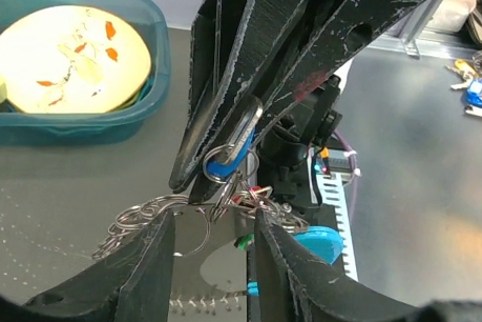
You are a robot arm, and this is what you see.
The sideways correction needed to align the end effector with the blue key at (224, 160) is 4 mm to the right.
